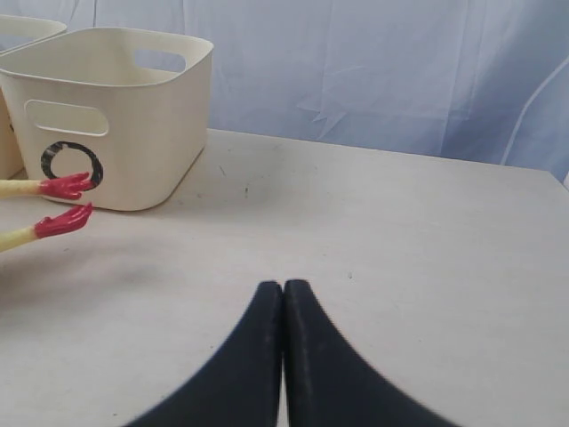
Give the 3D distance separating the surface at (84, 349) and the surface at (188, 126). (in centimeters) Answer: Close to 28.4 centimeters.
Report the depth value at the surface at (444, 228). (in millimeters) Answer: Roughly 513 millimeters.
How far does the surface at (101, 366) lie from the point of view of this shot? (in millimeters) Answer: Roughly 316 millimeters from the viewpoint.
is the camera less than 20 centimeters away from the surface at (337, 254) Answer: no
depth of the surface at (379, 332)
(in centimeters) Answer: I'd estimate 36.7 centimeters.
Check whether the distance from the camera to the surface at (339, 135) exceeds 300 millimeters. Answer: yes
